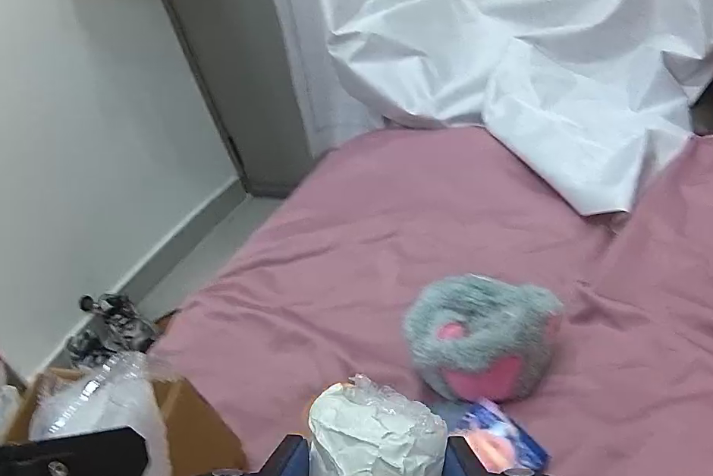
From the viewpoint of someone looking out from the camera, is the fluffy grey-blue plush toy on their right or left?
right

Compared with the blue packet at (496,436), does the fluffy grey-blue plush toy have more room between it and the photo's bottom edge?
yes

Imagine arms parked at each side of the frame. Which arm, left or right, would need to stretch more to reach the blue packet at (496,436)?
left

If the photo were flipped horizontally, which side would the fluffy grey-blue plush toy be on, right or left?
left

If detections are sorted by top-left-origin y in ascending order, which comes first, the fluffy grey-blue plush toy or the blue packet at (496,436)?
the fluffy grey-blue plush toy

